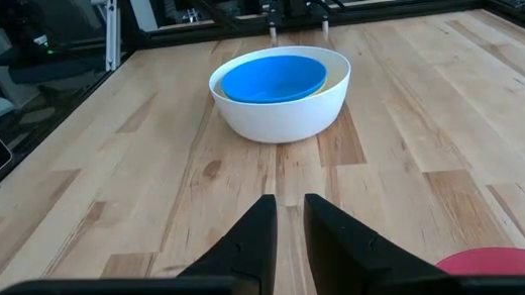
1. In the real world, how wide is the white bowl at [278, 122]?
Options: 26.6 centimetres | 13.5 centimetres
13.5 centimetres
2. Find the depth of the white bowl at [278, 122].
Options: 64.9 centimetres | 32.3 centimetres
32.3 centimetres
3. Please compute the straight-line distance between the white bowl at [278, 122] and the blue bowl at [275, 79].
Options: 11.2 centimetres | 4.2 centimetres | 6.9 centimetres | 18.4 centimetres
11.2 centimetres
